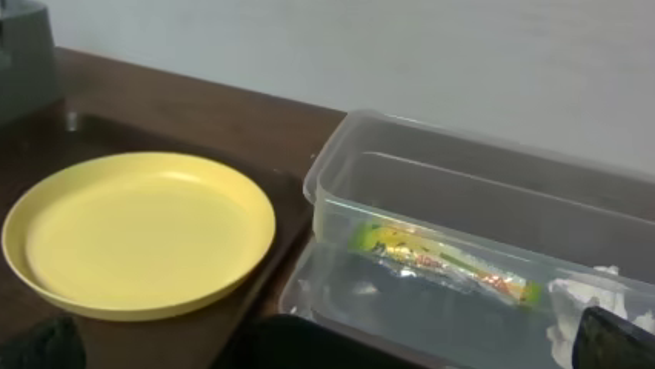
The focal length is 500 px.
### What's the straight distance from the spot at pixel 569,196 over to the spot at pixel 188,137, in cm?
36.1 centimeters or so.

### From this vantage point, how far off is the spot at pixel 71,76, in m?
It's about 0.618 meters away.

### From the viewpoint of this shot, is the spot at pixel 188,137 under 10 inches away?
No

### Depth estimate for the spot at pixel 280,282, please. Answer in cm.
About 34.8 centimeters.

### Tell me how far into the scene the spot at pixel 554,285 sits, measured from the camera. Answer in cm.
I'd say 33.6 centimeters.

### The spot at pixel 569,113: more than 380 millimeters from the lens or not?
Yes

